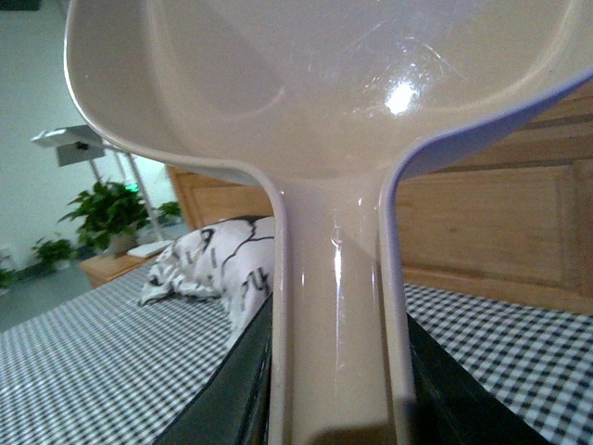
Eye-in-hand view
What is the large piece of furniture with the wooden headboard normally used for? It is normally used for sleeping or resting on.
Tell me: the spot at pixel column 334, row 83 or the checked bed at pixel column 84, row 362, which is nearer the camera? spot at pixel column 334, row 83
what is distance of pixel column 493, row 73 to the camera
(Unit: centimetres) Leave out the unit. 15.0
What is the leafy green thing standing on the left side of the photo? It is a potted plant.
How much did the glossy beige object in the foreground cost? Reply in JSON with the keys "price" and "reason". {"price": null, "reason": "The photo doesn't show what the object cost, so I can't tell."}
